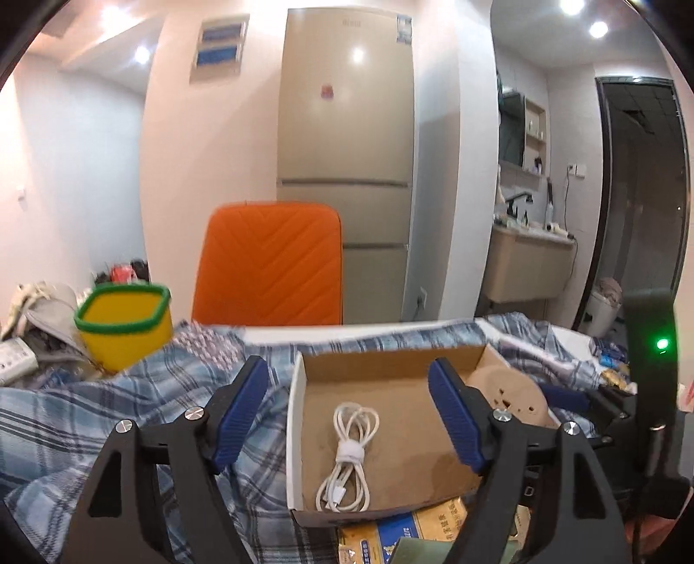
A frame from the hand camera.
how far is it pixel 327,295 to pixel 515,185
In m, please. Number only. 1.80
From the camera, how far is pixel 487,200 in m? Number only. 1.12
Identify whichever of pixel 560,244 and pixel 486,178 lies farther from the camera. pixel 560,244
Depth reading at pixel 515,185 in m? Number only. 1.55
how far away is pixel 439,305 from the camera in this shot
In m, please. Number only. 1.32
